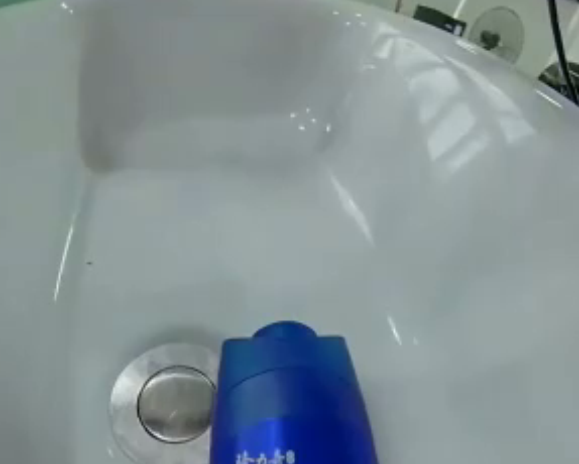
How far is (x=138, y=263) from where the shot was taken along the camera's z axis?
0.157 metres

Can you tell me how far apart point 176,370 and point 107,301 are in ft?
0.166

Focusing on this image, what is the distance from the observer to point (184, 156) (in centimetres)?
22.5

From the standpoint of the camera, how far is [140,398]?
0.344ft

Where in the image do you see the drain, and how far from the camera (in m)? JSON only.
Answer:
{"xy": [168, 402], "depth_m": 0.106}

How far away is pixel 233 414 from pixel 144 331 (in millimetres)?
65

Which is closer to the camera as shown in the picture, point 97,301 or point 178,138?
point 97,301

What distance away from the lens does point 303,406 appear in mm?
85

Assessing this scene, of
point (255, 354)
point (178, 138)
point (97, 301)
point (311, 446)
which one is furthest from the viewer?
point (178, 138)

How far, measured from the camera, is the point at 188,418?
10.3cm

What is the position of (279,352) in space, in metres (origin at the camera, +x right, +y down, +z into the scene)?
(-0.004, 0.041, 0.099)

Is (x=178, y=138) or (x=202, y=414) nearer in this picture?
(x=202, y=414)

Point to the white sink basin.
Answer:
[509,291]

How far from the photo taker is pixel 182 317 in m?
0.138

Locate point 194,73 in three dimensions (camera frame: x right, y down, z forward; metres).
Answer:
(-0.069, -0.122, 0.233)

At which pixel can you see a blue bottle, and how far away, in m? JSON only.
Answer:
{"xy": [285, 434], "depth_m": 0.079}

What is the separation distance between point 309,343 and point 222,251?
90 millimetres

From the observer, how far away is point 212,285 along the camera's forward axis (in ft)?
0.515

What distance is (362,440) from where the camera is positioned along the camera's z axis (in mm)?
81

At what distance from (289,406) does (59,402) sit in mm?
99
